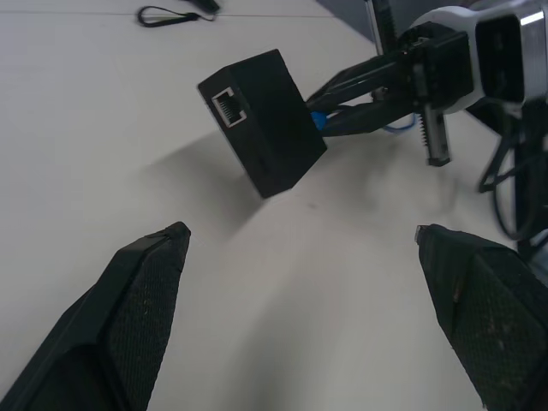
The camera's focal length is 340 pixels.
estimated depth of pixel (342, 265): 8.0 inches
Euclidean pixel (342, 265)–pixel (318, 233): 1.0 inches
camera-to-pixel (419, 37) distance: 7.8 inches
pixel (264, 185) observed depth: 6.3 inches
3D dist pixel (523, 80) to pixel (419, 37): 2.4 inches
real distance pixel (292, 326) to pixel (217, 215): 2.8 inches
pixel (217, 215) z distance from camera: 7.3 inches
